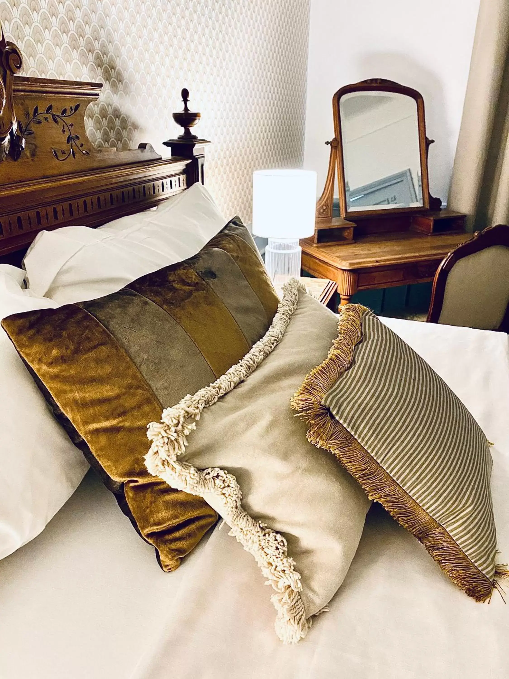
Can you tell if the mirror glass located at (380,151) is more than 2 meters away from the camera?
yes

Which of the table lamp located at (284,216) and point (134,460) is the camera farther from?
It's the table lamp located at (284,216).

